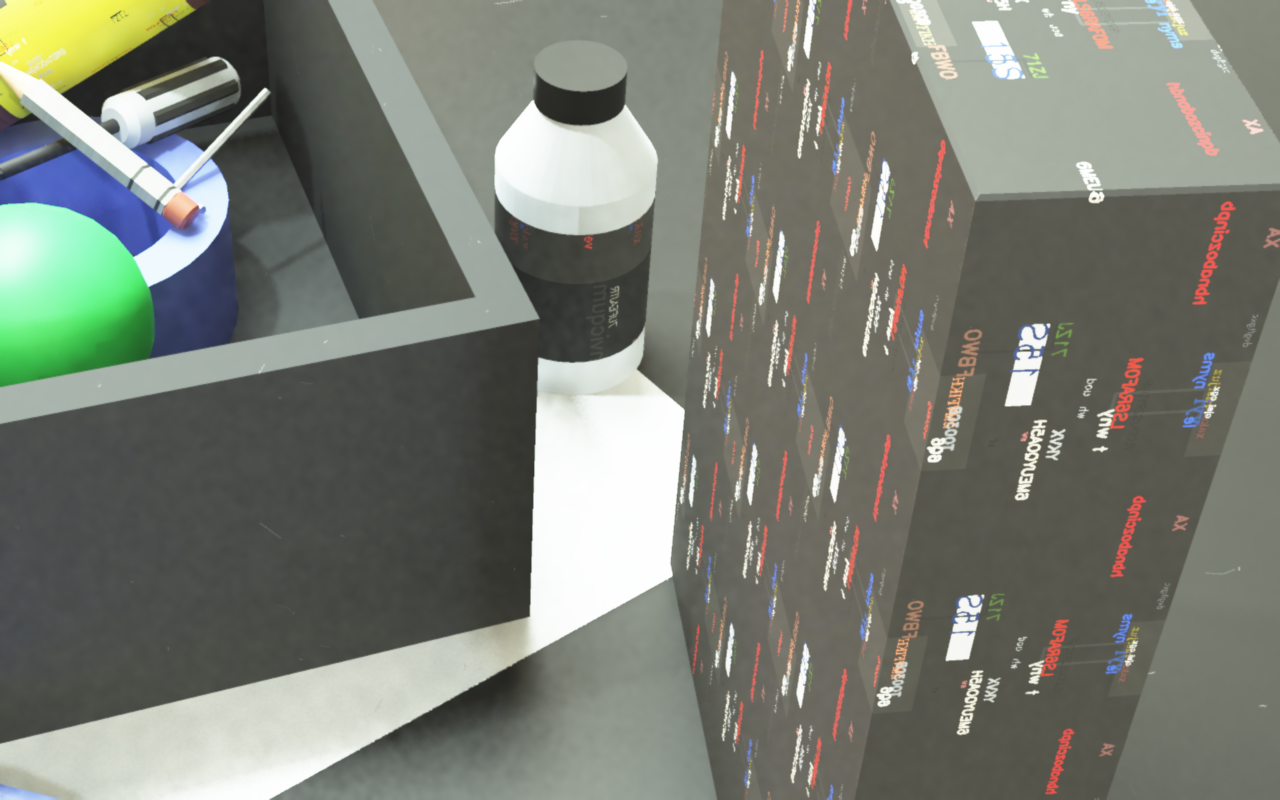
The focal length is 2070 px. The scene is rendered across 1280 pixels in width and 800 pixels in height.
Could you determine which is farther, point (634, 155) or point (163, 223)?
point (163, 223)

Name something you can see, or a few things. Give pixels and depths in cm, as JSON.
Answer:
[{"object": "screwdriver", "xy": [153, 109], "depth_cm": 72.0}, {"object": "bottle", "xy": [579, 216], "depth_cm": 67.1}]

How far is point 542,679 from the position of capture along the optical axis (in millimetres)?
626

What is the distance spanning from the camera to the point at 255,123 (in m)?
0.829

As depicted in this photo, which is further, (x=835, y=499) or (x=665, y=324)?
(x=665, y=324)

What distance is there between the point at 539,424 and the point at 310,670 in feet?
0.429

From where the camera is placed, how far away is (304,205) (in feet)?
2.593

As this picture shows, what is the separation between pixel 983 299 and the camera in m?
0.339

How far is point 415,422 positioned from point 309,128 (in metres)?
0.223

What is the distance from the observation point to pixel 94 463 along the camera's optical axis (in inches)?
21.30

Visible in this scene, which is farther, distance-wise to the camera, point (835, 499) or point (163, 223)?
point (163, 223)

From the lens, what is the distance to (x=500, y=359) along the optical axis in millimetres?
569

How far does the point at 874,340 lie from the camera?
1.284 ft

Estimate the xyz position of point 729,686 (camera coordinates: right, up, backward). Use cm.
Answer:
(2.4, -7.8, -56.5)

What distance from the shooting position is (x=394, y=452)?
577 millimetres

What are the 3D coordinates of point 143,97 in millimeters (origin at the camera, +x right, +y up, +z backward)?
(-172, 105, -719)

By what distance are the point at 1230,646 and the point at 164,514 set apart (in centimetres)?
33.0

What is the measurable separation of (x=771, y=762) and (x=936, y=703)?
0.111m
